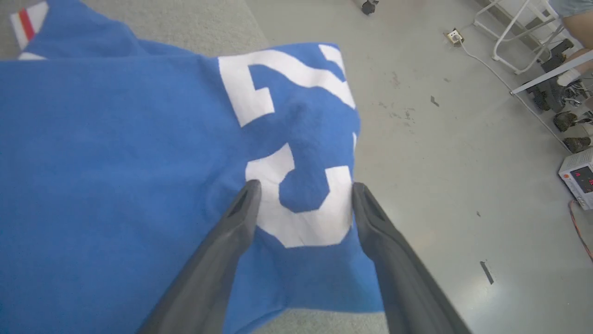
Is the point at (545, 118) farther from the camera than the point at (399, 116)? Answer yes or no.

yes

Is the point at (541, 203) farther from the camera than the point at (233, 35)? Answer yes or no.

yes

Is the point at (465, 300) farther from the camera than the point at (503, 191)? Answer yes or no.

no

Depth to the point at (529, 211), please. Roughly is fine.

About 32 inches from the camera.

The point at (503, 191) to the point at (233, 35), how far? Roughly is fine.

About 41 inches, straight-line.

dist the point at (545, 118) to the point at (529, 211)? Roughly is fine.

Somewhere around 33 inches.

